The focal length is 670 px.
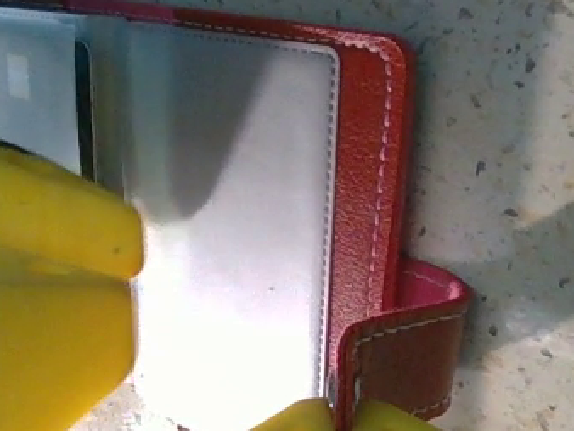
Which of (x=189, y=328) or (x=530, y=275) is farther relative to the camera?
(x=189, y=328)

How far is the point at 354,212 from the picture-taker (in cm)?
12.0

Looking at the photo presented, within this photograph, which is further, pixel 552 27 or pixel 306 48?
pixel 306 48

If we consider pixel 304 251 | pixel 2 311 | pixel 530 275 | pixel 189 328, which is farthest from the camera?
pixel 189 328

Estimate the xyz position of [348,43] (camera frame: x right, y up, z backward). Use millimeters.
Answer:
(11, 30, -113)

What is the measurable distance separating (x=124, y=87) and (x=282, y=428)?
97 millimetres

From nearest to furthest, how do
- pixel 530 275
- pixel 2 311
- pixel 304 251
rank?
pixel 2 311, pixel 530 275, pixel 304 251

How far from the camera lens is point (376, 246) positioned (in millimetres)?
119

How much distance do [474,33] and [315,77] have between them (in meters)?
0.029

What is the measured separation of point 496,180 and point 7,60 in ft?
0.431

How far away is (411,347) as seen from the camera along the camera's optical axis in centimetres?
10.3

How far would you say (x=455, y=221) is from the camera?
0.115 metres

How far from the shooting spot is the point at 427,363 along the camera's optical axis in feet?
0.356

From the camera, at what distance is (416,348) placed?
105 millimetres

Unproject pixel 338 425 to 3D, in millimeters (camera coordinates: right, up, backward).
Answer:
(7, -26, -84)

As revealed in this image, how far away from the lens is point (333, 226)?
12.4cm

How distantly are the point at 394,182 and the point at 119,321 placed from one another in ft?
0.164

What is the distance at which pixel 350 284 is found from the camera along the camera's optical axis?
0.125 m

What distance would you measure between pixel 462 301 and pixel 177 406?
0.290 feet

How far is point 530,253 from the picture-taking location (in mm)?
108

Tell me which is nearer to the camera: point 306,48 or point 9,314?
point 9,314

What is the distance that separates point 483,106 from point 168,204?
0.250 ft

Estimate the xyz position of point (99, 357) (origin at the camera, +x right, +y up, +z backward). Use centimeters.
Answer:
(-2.6, -2.0, -9.6)
